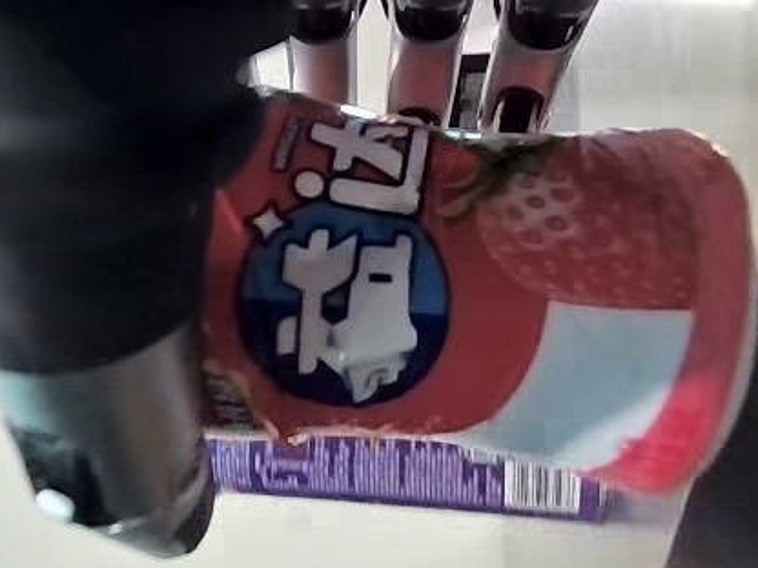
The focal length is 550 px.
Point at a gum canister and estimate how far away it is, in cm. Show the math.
Pixel: (487, 306)
Endpoints: (465, 444), (495, 140)
Apparent size = √((495 - 465)² + (444 - 140)²) = 305 px
Physical size ≈ 4.9 cm
Distance = focal length · physical size / apparent size = 550 · 4.9 / 305 = 8.8 cm
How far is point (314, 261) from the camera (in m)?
0.08
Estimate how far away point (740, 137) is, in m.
0.14
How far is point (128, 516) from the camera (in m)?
0.08
